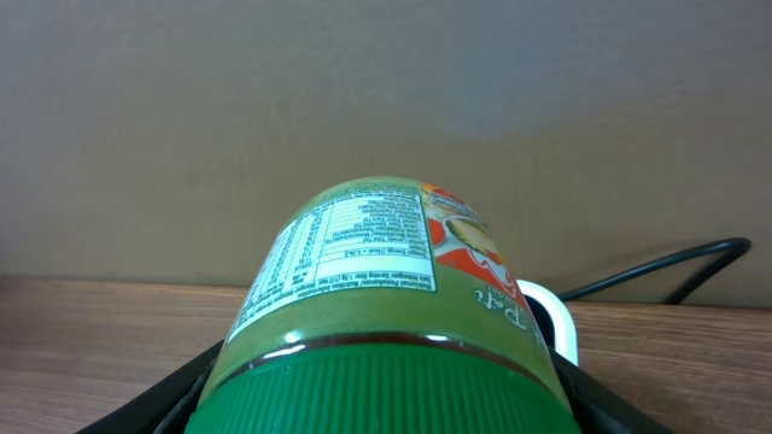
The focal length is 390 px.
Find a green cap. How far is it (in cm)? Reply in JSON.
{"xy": [363, 387], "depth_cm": 5.1}
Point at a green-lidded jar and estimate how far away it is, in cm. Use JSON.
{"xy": [384, 342], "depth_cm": 5.7}
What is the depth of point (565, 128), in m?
0.19
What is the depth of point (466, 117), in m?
0.20
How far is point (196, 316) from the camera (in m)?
0.37
